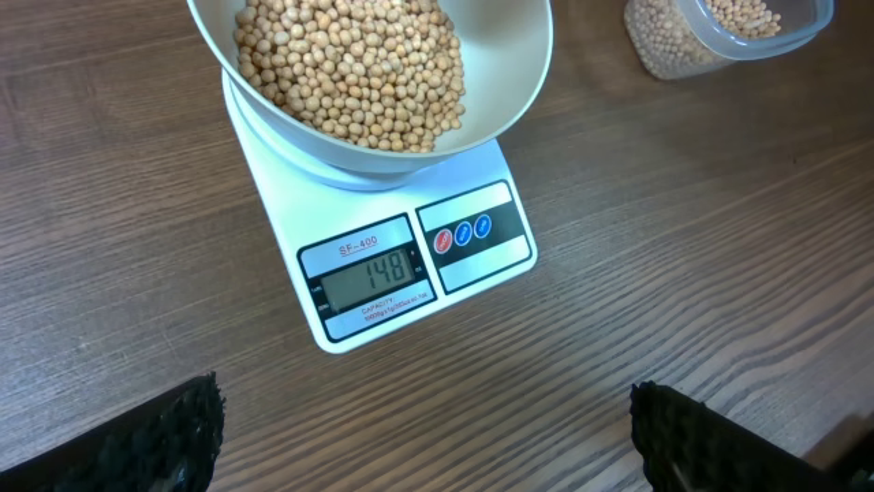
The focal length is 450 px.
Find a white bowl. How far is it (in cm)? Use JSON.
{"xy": [501, 26], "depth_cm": 25.1}
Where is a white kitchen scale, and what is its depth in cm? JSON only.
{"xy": [399, 241], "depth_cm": 26.2}
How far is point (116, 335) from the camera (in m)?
0.225
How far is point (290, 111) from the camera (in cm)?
22.0
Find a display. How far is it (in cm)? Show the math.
Location: (372, 278)
Edge pixels: (326, 296), (408, 263)
Size in pixels = √((408 - 326)² + (296 - 263)²) = 88 px
Real size ≈ 5.1 cm
Depth = focal length × real size / size in pixels = 450 × 5.1 / 88 = 26.1 cm
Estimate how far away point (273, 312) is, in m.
0.251
